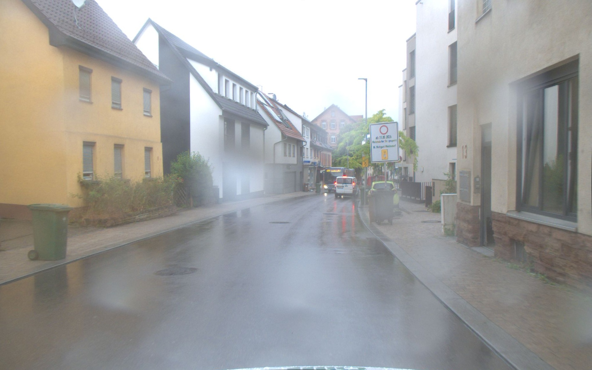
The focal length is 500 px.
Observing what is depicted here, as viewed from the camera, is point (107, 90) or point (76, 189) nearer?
point (76, 189)

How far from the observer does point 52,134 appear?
15.9 m

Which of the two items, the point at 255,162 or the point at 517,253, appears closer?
the point at 517,253

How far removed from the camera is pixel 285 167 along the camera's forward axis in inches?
1998

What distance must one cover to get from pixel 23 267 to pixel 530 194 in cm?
929

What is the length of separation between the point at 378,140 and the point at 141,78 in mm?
10429

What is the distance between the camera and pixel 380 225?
56.9ft

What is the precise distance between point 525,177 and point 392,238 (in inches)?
199

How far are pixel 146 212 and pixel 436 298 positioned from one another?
14.8m

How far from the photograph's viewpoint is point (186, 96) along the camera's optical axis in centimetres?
3164

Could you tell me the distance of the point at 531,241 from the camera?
332 inches

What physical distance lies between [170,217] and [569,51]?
17634mm

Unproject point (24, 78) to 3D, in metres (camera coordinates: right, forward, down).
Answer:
(-8.90, 16.05, -3.17)

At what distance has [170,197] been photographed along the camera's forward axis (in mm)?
22102

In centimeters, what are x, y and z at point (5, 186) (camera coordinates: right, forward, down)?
(-961, 1621, 15)

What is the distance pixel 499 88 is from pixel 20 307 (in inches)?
600

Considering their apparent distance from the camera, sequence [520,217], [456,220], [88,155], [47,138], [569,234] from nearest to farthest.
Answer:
1. [569,234]
2. [520,217]
3. [456,220]
4. [47,138]
5. [88,155]

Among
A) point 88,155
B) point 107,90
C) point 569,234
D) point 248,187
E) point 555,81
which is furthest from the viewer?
point 248,187

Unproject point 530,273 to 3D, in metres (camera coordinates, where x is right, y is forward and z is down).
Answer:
(3.68, 7.96, 1.40)

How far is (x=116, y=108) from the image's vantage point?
18.9 meters

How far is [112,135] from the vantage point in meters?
18.7

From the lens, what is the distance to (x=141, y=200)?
63.2 ft

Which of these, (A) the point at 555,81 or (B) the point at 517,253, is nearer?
(A) the point at 555,81
